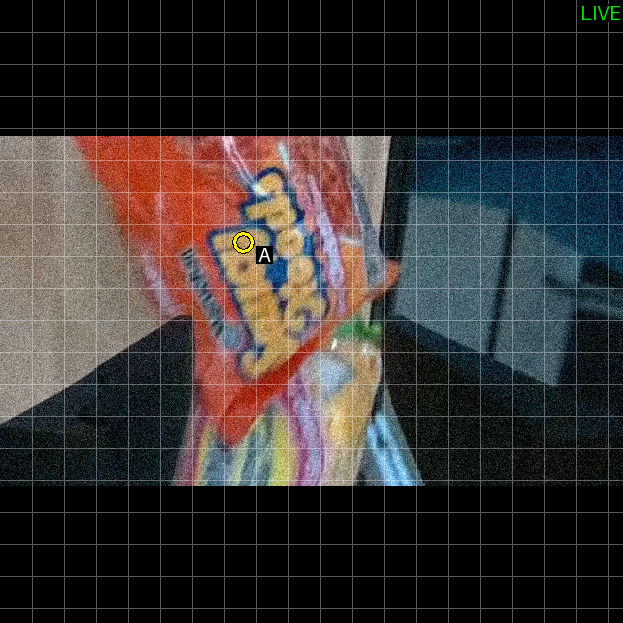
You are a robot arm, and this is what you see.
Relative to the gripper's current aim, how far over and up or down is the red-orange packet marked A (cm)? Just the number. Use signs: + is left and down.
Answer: 1.2, -0.1
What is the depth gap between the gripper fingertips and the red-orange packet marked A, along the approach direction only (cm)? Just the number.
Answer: 7.1
